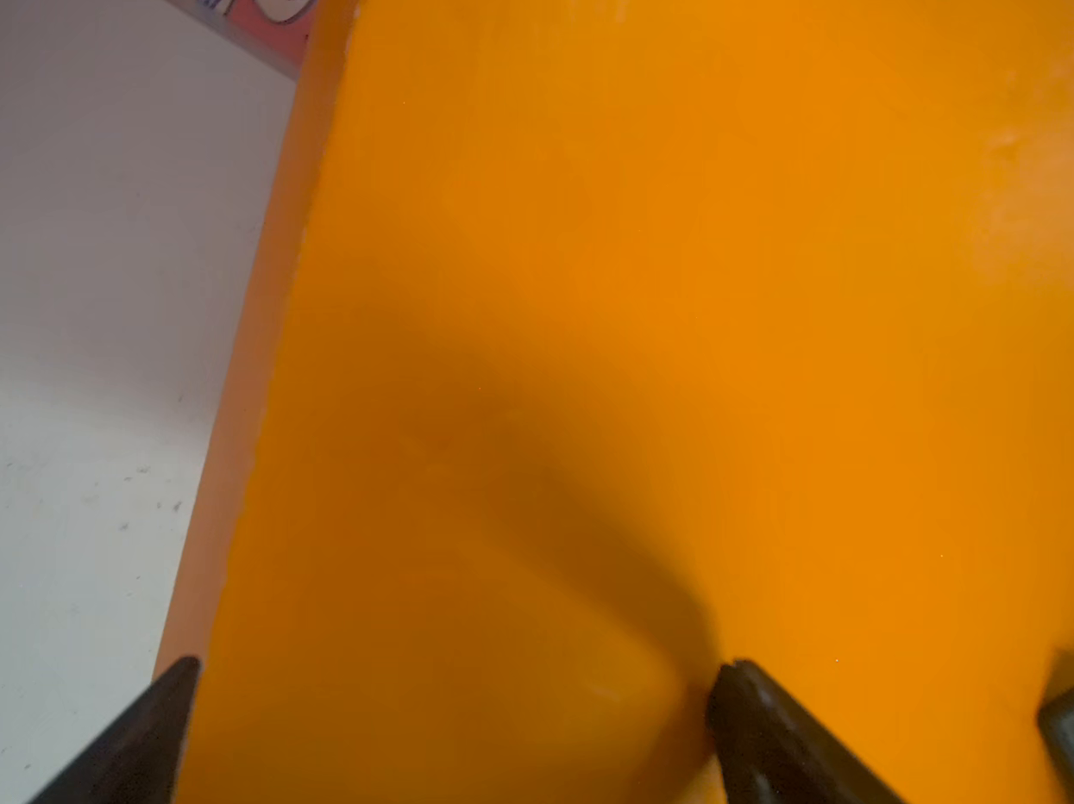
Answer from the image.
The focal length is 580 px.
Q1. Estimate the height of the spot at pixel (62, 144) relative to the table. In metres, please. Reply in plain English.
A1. It's 0.000 m up.

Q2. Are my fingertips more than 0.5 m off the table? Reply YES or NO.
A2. NO

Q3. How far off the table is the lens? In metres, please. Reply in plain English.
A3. The camera is at 0.483 m.

